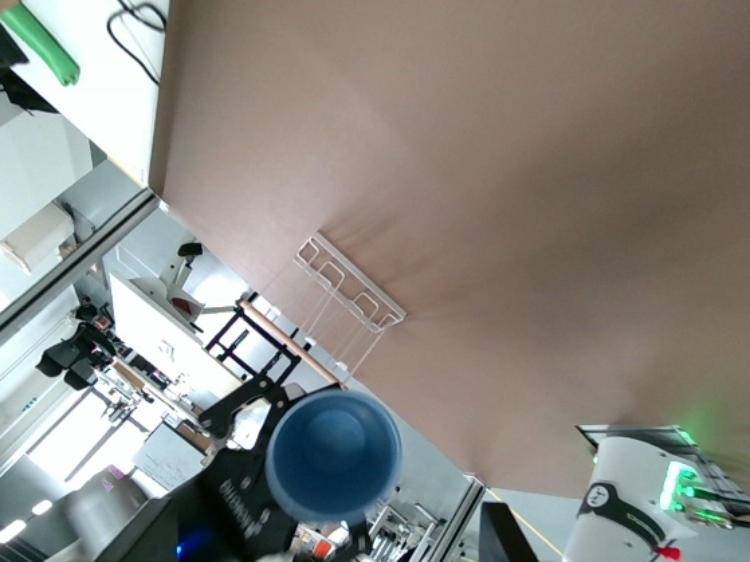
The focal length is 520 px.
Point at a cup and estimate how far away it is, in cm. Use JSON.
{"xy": [334, 455], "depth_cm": 29.1}
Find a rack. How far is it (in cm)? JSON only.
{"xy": [340, 302], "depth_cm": 109.4}
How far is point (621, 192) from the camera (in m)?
0.527
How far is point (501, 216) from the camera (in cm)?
65.1
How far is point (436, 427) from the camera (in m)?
1.356
